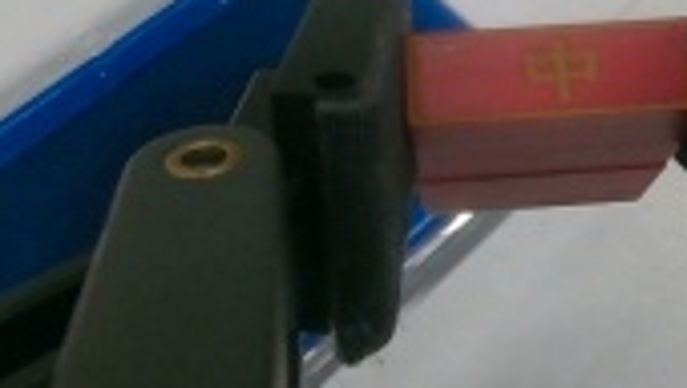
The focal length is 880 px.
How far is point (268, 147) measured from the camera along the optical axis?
8.1 centimetres

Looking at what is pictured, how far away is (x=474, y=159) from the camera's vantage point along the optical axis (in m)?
0.106

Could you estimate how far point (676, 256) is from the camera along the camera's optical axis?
0.196 m

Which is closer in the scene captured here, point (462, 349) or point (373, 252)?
point (373, 252)

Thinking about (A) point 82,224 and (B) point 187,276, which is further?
(A) point 82,224

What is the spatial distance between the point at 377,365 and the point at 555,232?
0.165 ft

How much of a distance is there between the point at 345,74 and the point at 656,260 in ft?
0.443

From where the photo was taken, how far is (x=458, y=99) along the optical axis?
9.8 cm

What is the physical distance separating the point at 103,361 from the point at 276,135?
31 millimetres

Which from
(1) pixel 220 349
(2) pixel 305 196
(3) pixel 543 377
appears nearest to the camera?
(1) pixel 220 349

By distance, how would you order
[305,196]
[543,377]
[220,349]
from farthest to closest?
[543,377] > [305,196] > [220,349]

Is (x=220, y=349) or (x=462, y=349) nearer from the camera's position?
(x=220, y=349)

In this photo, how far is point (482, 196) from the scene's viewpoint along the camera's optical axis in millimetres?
118

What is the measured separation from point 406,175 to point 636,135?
2.9 cm

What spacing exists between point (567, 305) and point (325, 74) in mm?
126

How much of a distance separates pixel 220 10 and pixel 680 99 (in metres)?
0.137

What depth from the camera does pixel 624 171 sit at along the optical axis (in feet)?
0.370

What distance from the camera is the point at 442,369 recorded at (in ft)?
0.628

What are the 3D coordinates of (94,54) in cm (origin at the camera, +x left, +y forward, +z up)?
(6.0, 22.5, 3.5)

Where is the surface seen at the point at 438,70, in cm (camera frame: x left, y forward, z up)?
(-1.1, 9.9, 1.4)

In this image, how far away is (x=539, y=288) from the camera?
19.6 centimetres

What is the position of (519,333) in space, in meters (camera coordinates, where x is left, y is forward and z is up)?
(-0.039, 0.193, -0.031)

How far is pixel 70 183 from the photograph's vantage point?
0.198 metres
